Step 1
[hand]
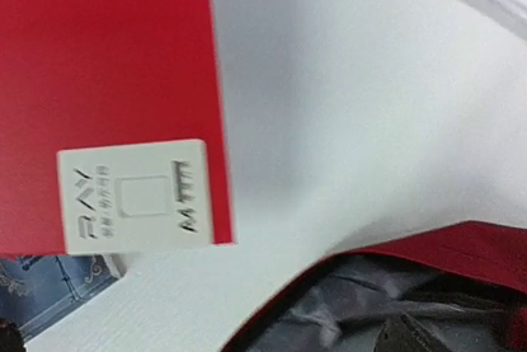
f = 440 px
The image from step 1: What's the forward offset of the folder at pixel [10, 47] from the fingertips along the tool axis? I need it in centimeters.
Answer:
16.5
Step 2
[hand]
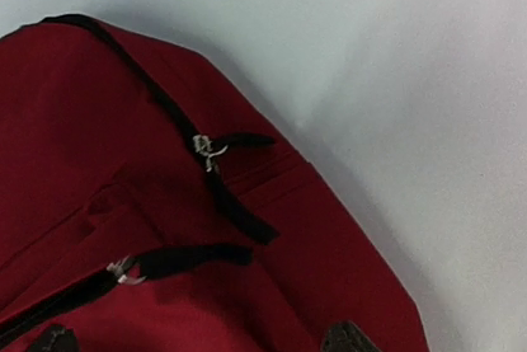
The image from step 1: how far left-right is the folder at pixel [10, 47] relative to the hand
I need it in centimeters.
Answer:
left 11.2
